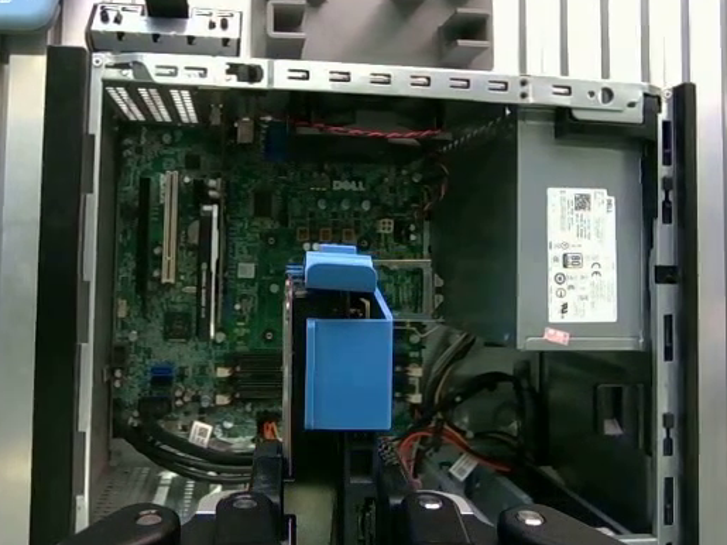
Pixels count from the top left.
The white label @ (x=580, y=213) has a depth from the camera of 32 centimeters.
